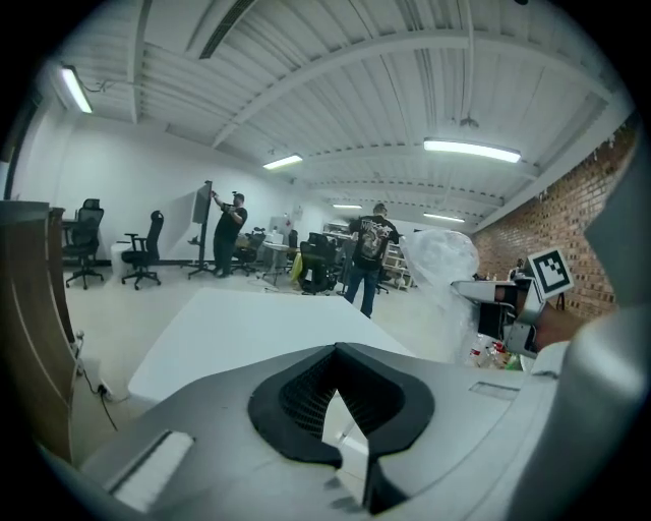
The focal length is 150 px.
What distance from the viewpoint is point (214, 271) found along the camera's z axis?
255.9 cm

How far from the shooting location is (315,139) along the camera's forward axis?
227.3 centimetres

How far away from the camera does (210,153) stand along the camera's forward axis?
2.380 meters

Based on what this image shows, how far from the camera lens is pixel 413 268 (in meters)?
0.236

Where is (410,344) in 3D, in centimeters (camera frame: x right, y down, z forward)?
(104.7, 103.9, 167.2)

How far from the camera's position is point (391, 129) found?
64.72 inches

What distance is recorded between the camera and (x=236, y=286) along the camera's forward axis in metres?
2.354

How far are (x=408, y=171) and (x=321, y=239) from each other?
2.364 meters

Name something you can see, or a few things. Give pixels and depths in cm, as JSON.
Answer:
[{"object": "bag", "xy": [446, 266], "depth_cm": 22.5}, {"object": "table", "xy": [233, 326], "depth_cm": 44.2}]

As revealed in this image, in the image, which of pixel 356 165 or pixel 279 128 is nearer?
pixel 279 128

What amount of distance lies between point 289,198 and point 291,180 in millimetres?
561

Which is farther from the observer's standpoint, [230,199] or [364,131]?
[230,199]

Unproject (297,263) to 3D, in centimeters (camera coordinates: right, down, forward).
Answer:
(-55.8, 1.1, 281.8)

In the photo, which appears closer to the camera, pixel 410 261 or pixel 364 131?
pixel 410 261

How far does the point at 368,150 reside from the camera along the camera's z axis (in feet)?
7.294

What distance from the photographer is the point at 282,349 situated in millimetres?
405

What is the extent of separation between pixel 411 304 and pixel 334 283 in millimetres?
2192

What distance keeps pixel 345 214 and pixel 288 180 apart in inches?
88.21
